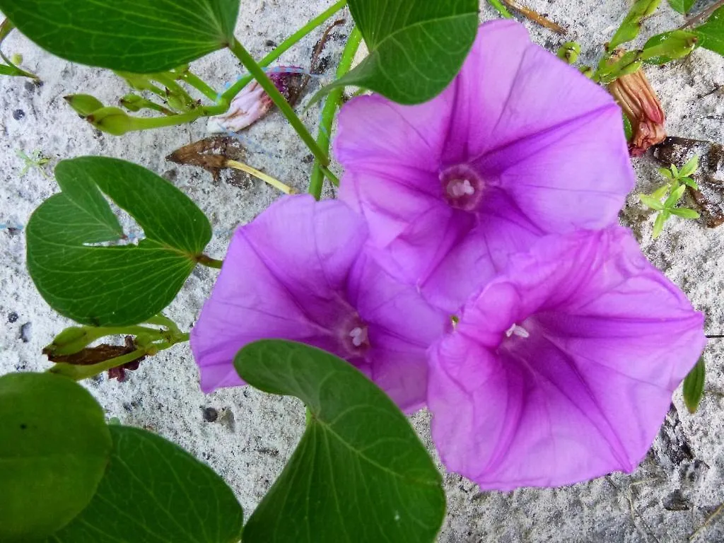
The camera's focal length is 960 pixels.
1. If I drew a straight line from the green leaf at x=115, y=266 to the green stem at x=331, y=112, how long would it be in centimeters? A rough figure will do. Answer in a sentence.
The green leaf at x=115, y=266 and the green stem at x=331, y=112 are 7 cm apart.
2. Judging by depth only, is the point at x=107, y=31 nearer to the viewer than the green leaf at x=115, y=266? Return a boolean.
True
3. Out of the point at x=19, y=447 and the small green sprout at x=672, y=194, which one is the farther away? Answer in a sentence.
Of the point at x=19, y=447 and the small green sprout at x=672, y=194, the one with the larger depth is the small green sprout at x=672, y=194.
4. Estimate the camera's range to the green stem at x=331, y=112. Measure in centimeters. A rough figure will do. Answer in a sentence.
The range from the camera to the green stem at x=331, y=112 is 25 cm.
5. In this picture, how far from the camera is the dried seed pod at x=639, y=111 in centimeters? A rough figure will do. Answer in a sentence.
The camera depth at the dried seed pod at x=639, y=111 is 26 cm.
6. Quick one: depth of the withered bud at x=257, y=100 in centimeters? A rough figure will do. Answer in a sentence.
The withered bud at x=257, y=100 is at a depth of 28 cm.
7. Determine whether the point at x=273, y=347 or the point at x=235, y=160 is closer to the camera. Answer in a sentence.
Of the point at x=273, y=347 and the point at x=235, y=160, the one in front from the camera's view is the point at x=273, y=347.
